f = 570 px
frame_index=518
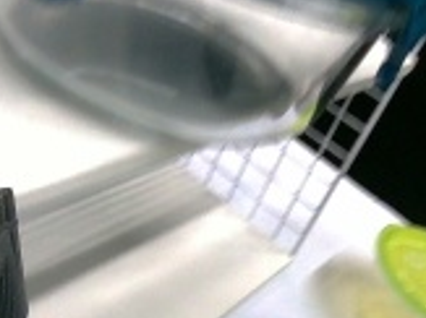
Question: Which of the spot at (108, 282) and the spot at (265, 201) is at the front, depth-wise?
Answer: spot at (108, 282)

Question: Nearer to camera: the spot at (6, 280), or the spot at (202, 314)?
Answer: spot at (6, 280)

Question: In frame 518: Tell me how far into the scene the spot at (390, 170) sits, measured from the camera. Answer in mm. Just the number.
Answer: 1185

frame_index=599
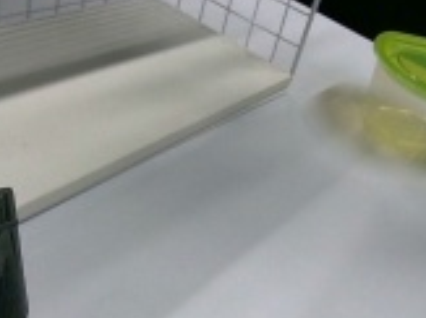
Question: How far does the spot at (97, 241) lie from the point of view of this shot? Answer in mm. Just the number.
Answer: 283

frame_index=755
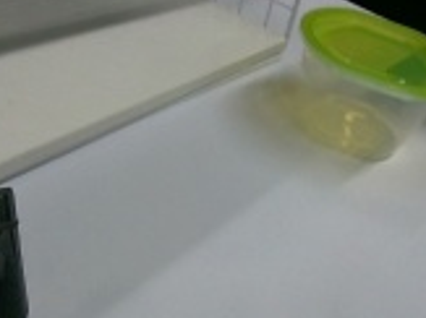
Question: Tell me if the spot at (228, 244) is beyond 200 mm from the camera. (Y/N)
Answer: Y

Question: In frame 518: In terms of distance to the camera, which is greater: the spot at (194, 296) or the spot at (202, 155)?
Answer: spot at (202, 155)

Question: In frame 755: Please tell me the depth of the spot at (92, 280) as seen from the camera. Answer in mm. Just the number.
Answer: 234

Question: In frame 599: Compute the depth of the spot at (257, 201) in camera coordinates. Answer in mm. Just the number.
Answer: 337

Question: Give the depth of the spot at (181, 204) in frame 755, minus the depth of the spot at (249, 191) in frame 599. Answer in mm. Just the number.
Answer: -59

